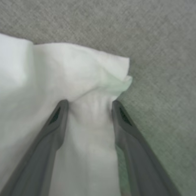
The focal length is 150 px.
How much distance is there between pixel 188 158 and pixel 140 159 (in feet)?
0.171

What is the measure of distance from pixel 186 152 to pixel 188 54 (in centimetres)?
6.3

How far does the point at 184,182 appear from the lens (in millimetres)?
102

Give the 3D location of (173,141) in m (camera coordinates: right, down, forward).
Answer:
(0.048, 0.028, 0.096)

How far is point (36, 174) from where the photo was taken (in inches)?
2.44

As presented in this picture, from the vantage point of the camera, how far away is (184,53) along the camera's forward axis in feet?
0.306

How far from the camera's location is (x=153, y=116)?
95 mm

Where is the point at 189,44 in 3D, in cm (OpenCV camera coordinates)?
(5.6, -3.3, 9.3)

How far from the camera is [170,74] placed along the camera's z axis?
3.72 inches

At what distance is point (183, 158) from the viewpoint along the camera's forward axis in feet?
0.324

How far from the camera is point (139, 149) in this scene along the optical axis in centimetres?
7.1

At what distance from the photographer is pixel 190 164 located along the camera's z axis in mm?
101

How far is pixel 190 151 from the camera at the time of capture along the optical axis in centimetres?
9.9

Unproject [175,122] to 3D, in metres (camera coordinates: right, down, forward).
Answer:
(0.048, 0.015, 0.095)
